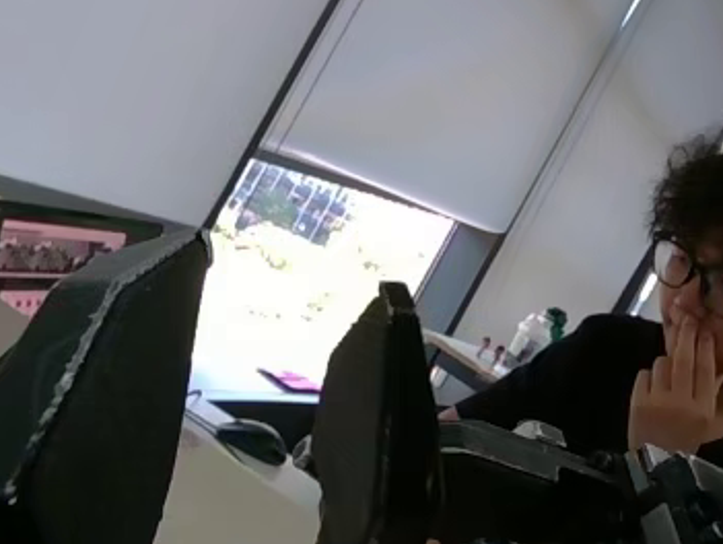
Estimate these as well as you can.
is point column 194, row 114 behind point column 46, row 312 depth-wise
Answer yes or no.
Yes
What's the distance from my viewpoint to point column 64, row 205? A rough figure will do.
95 centimeters
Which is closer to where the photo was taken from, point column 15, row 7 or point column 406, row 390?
Point column 406, row 390
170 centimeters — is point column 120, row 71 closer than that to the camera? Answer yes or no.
Yes
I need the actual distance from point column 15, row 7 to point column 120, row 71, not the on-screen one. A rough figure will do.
15 centimeters
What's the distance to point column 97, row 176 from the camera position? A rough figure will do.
97 centimeters
